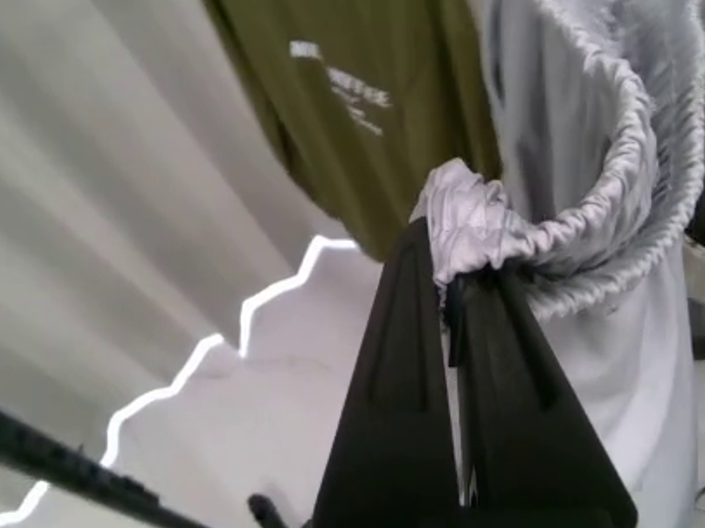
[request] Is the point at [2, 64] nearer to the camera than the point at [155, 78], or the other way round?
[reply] point at [2, 64]
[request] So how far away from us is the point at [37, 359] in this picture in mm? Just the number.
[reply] 1193
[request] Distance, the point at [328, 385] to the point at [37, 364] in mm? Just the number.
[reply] 599
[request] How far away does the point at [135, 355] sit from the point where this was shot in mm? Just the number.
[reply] 1327
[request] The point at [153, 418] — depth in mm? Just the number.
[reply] 1378
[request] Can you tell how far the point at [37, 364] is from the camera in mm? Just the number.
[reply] 1199
